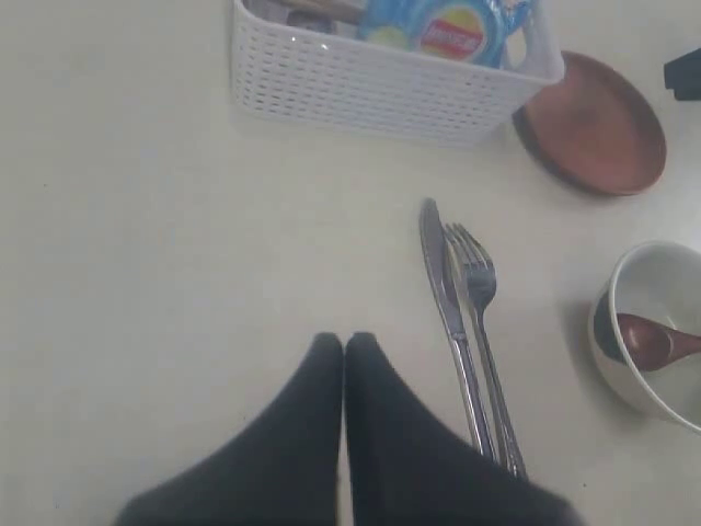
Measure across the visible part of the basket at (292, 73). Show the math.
Actual span ≈ 22.2 cm
Opposite edges: (232, 73), (563, 73)
Span in the image = 563 - 232 = 331 px
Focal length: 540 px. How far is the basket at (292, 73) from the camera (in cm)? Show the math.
Depth = focal length × actual span / span in the image = 540 × 22.2 / 331 = 36.2 cm
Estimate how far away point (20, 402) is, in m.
0.27
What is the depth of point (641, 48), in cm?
58.8
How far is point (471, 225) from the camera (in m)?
0.41
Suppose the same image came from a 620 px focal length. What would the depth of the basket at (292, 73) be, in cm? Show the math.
Depth = focal length × actual span / span in the image = 620 × 22.2 / 331 = 41.6 cm
